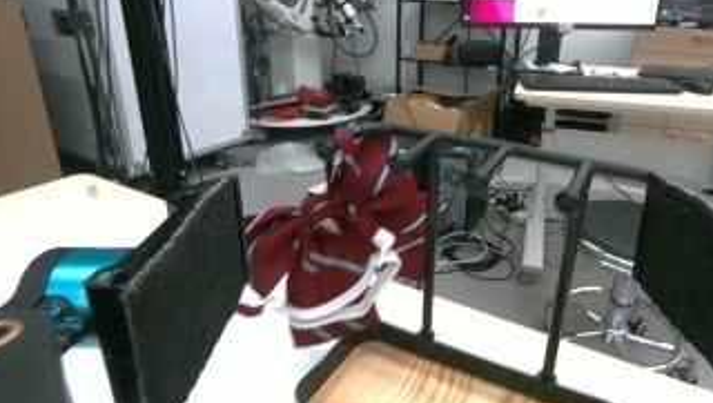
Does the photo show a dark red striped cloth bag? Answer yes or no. Yes
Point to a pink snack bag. I can't spot any pink snack bag.
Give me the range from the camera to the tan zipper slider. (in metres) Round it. This image doesn't seem to have a tan zipper slider in it.
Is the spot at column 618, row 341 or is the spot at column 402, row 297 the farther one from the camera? The spot at column 618, row 341
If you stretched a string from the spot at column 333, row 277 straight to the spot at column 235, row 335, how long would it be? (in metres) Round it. Around 0.14 m
